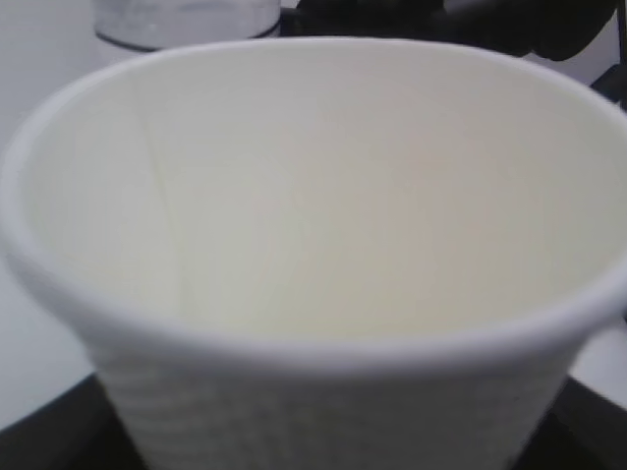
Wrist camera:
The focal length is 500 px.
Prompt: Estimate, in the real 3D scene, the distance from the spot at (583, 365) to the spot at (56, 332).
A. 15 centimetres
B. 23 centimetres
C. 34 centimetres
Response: C

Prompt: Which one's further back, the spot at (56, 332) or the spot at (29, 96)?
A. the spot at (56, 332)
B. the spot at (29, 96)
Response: B

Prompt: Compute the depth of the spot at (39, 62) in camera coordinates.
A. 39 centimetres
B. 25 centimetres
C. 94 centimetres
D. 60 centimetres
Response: D

